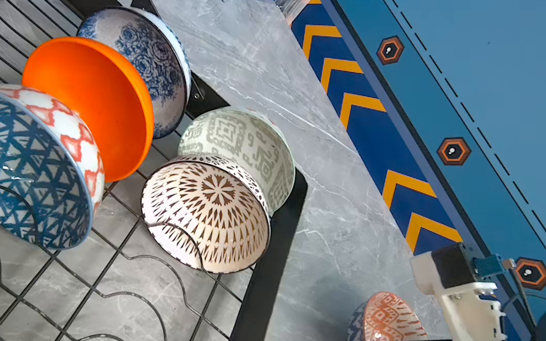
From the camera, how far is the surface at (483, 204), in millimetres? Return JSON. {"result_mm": 615}
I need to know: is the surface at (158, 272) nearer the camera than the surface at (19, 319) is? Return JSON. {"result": false}
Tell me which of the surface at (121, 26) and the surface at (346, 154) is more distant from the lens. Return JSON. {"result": "surface at (346, 154)"}
